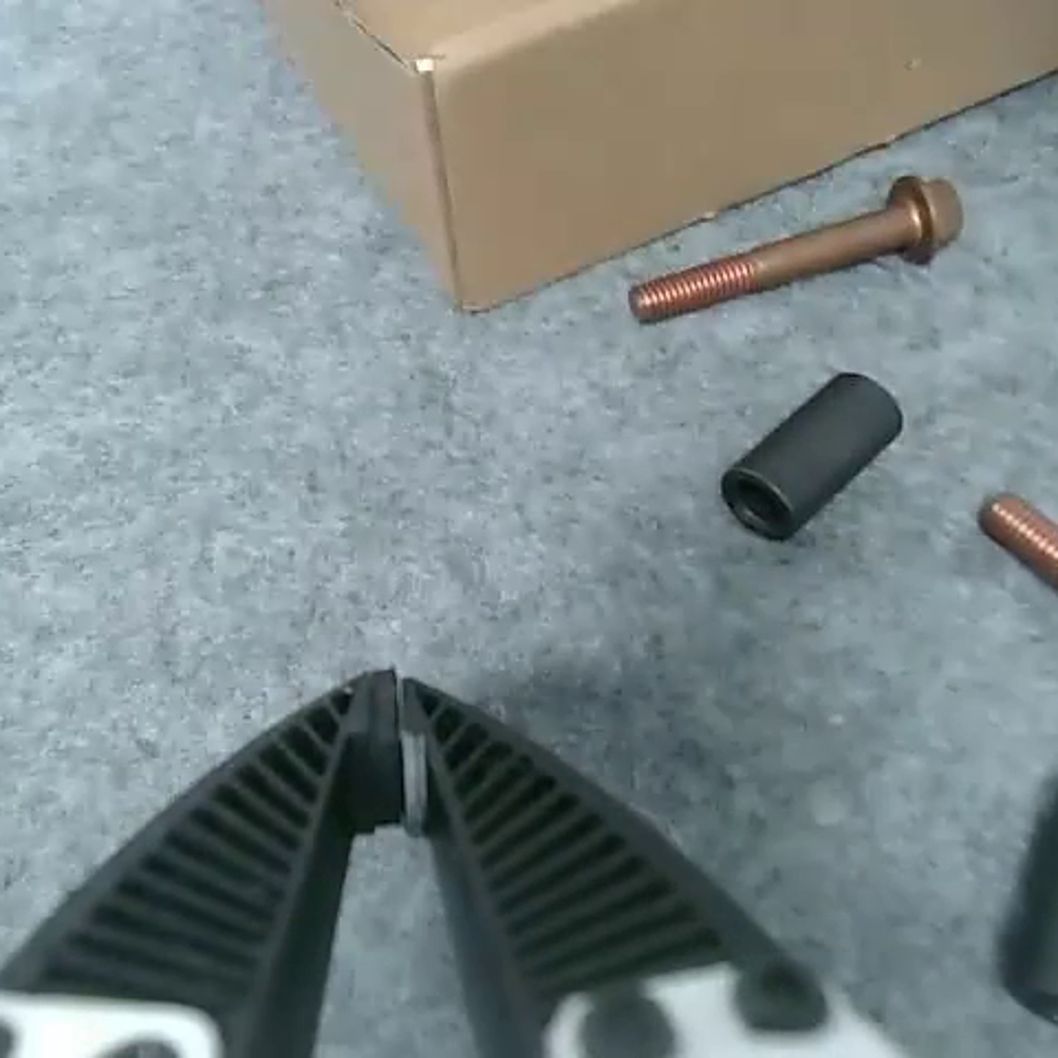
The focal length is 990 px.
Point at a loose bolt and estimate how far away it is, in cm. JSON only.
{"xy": [794, 254], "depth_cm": 22.5}
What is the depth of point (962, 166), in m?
0.247
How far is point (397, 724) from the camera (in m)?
0.121
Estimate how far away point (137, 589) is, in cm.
20.6
